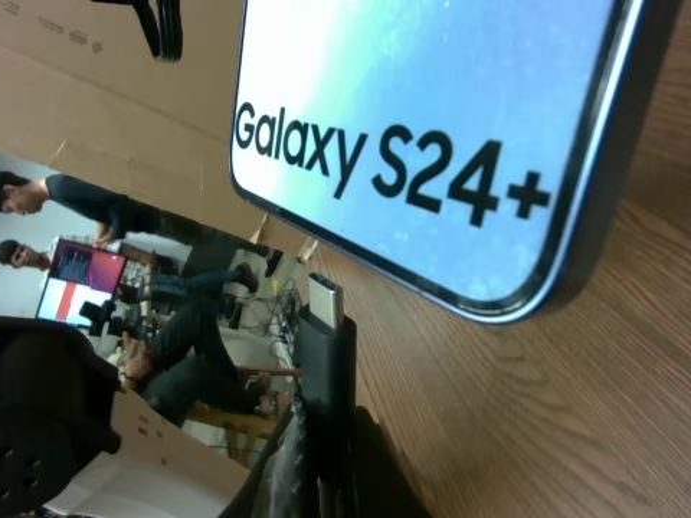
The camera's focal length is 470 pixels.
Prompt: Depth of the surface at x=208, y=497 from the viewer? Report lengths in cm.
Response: 29.7

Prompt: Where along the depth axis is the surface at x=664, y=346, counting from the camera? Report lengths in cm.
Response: 33.5

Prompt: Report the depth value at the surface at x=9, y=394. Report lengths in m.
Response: 0.233

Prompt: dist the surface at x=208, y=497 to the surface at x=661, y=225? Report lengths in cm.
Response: 38.3

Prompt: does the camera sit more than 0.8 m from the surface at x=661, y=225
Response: No.

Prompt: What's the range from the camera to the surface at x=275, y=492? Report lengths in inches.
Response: 2.4

